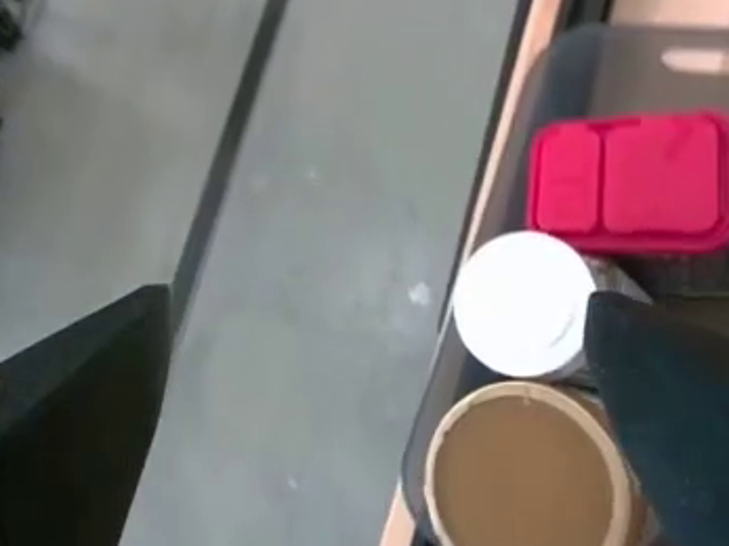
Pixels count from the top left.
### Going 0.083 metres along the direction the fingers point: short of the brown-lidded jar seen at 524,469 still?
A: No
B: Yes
A

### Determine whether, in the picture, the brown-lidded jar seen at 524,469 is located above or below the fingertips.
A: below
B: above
A

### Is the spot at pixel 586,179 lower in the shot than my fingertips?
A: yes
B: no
B

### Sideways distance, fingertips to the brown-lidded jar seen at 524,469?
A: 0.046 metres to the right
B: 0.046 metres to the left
A

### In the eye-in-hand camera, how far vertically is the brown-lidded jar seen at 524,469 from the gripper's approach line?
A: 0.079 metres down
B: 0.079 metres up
A

